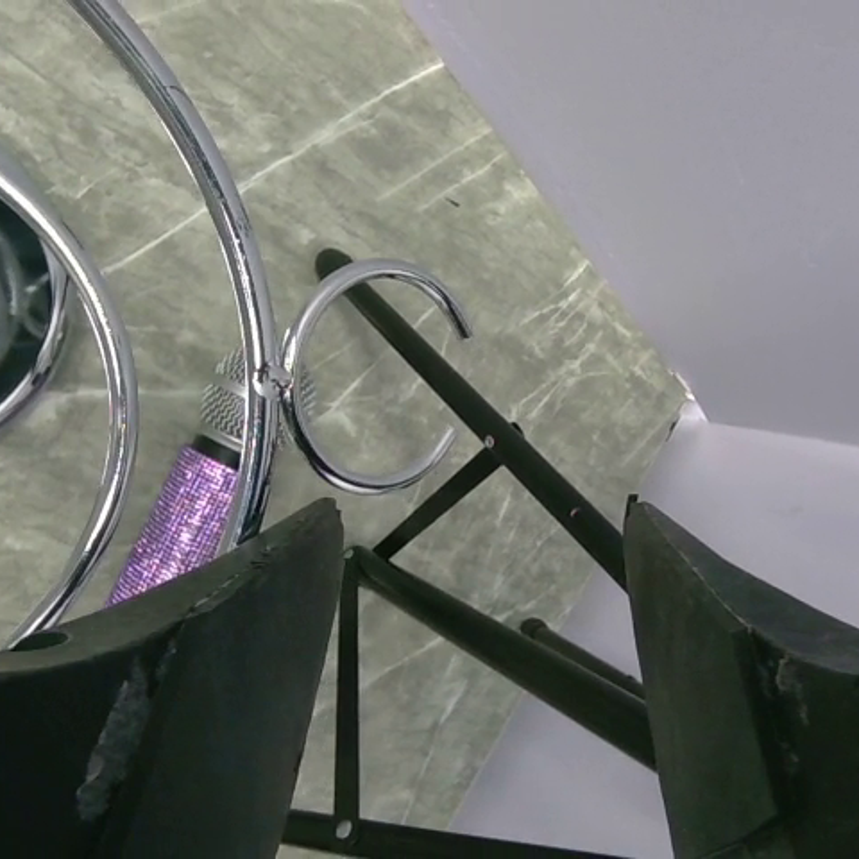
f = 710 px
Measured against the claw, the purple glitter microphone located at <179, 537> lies left.
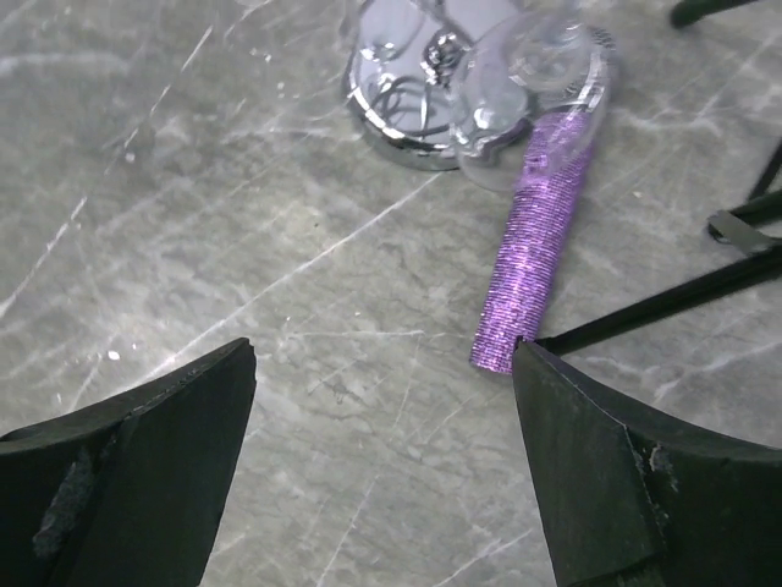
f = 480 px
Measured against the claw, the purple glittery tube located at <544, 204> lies right.
